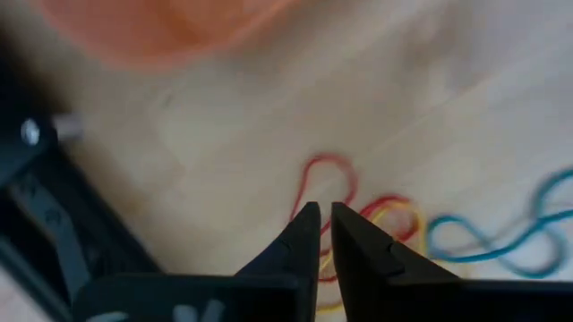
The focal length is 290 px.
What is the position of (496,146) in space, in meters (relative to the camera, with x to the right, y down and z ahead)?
(0.112, -0.010, 0.155)

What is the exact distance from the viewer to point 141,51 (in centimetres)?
15.7

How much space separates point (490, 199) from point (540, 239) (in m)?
0.04

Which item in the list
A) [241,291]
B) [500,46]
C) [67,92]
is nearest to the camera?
[241,291]

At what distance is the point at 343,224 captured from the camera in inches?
3.34

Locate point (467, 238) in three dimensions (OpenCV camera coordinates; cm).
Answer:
(10.6, 4.4, 17.1)

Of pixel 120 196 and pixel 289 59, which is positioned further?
pixel 120 196

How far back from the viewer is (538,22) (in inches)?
5.44

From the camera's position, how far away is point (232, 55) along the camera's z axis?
154 mm

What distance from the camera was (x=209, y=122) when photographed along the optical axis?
0.540ft

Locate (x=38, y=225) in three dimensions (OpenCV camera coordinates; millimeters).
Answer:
(-153, 38, 176)

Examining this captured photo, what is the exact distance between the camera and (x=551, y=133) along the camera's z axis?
15.1 centimetres

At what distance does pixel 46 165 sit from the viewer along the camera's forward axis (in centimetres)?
16.2

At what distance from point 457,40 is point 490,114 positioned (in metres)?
0.04

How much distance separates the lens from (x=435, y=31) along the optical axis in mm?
143

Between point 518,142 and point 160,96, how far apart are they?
19.7cm

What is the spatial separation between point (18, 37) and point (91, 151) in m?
0.07

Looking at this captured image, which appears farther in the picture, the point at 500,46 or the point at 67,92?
the point at 67,92

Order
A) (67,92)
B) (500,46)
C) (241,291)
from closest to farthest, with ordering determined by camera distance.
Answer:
(241,291)
(500,46)
(67,92)

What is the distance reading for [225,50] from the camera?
6.05 inches

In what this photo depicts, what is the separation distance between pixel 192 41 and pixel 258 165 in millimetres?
75

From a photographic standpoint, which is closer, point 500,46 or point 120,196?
point 500,46

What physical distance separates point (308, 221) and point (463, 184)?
0.394 ft
